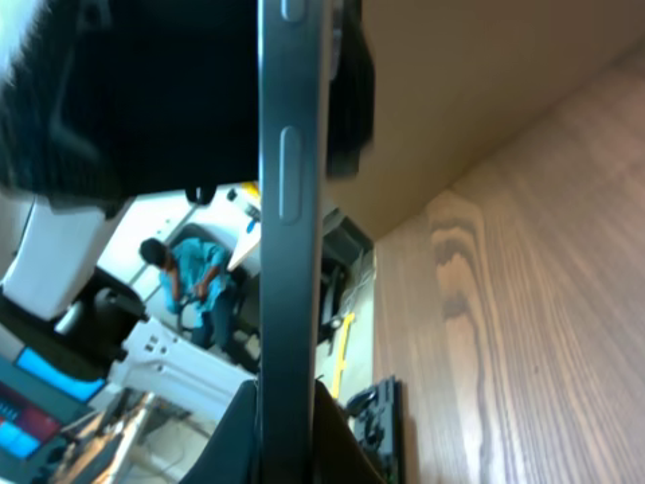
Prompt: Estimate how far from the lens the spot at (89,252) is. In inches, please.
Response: 13.0 inches

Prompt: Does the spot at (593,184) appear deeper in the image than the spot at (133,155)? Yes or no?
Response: yes

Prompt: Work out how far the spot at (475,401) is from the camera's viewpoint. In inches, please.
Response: 20.3 inches

